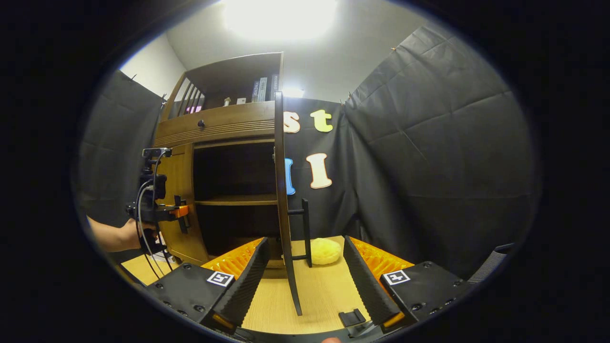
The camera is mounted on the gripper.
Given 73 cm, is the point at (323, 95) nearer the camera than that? no
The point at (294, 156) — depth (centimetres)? roughly 118.7 cm
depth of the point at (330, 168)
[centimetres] roughly 122.5 cm
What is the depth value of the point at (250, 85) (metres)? roughly 0.730 m
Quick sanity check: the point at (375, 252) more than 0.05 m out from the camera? yes
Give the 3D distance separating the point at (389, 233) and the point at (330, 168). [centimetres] roughly 71.8 cm
